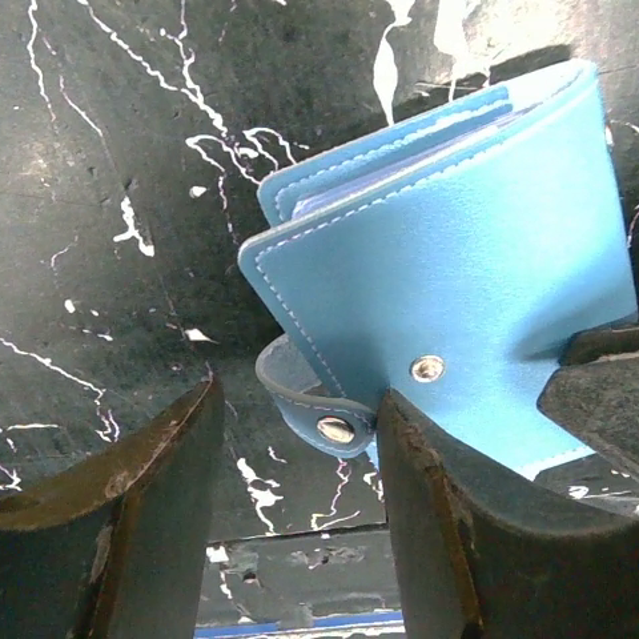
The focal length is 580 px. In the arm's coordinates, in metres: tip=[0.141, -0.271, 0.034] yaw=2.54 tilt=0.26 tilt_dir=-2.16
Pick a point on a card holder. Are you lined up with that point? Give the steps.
Card holder: pixel (438, 258)
Going straight down, the gripper lands at: (295, 393)
Error right in the picture ≈ 0.031 m
Error up in the picture ≈ 0.042 m
Picture right, in the arm's axes = (cos(yaw), sin(yaw)) = (cos(2.54), sin(2.54)) = (-0.824, 0.566)
Picture up, in the arm's axes = (-sin(yaw), cos(yaw)) = (-0.566, -0.824)
Move = error right * picture right + error up * picture up = 0.031 * (-0.824, 0.566) + 0.042 * (-0.566, -0.824) = (-0.049, -0.017) m
New position = tip + move = (0.141, -0.271) + (-0.049, -0.017) = (0.092, -0.288) m
Length of the move = sqrt((-0.049)^2 + (-0.017)^2) = 0.052 m
Lined up (within 0.02 m)? 0.052 >= 0.02, so no
